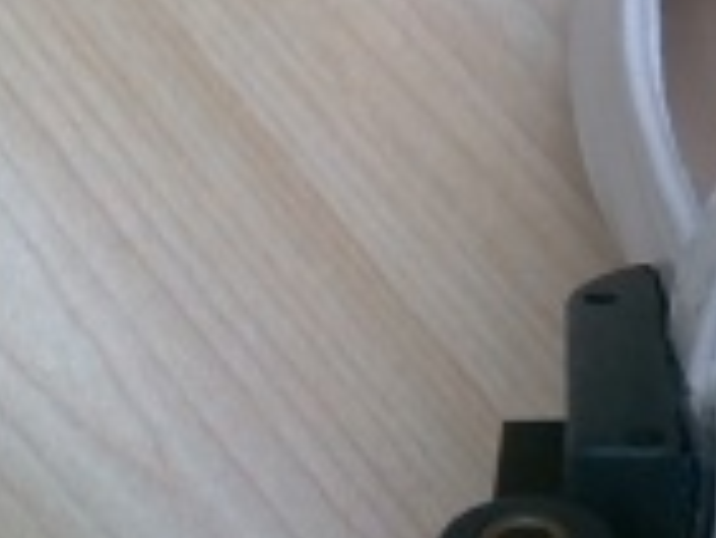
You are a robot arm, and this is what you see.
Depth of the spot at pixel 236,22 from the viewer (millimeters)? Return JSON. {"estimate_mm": 156}
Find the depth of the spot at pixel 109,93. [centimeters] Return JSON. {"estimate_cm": 15.7}
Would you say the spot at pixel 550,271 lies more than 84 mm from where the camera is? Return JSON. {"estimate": true}
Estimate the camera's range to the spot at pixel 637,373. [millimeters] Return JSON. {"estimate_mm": 84}
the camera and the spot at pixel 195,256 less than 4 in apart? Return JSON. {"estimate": false}
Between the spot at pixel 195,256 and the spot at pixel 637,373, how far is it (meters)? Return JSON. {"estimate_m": 0.081}
